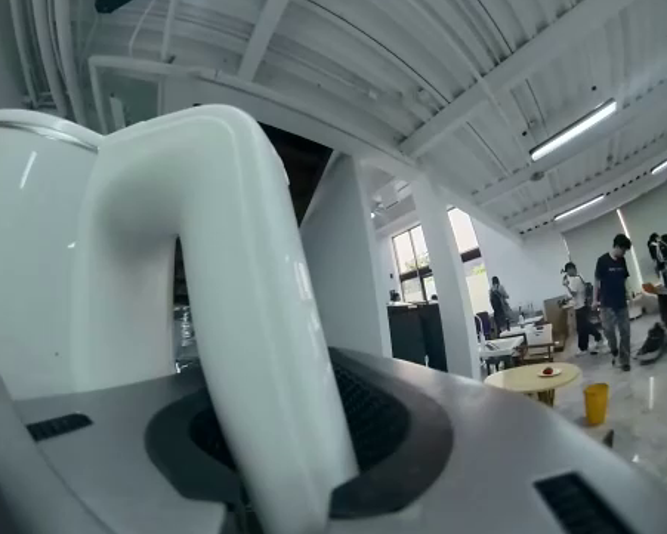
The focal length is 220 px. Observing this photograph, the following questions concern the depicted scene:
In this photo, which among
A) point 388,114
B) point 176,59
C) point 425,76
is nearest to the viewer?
point 176,59

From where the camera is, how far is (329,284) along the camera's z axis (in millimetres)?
2105

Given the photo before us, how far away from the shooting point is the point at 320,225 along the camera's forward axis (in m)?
2.322

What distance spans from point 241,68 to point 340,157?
49.55 inches

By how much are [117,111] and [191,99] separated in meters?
0.619

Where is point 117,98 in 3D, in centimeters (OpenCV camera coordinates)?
(-148.7, -118.0, 86.7)

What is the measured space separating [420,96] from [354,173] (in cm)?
94.6

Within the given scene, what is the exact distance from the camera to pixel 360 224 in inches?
72.03

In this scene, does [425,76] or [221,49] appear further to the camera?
[425,76]

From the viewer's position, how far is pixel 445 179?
280.6 cm

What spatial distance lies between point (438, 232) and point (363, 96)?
58.50 inches

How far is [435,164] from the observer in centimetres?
256.3

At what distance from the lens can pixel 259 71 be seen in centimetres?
126.5

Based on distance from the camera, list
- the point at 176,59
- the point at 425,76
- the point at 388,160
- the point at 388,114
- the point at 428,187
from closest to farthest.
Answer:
the point at 176,59, the point at 425,76, the point at 388,114, the point at 388,160, the point at 428,187

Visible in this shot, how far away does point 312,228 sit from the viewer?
8.020ft

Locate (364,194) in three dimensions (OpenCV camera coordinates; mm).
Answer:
(280, -627, 1891)

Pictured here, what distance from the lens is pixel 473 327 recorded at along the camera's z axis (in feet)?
6.516

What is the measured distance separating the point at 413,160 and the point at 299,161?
122.3cm

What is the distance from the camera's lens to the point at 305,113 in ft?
4.796

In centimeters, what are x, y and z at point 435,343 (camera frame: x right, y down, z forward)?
(105.3, 79.1, 220.2)

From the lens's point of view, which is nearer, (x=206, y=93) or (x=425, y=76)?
(x=206, y=93)

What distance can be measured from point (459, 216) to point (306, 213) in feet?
18.692

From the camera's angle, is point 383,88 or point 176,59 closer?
point 176,59
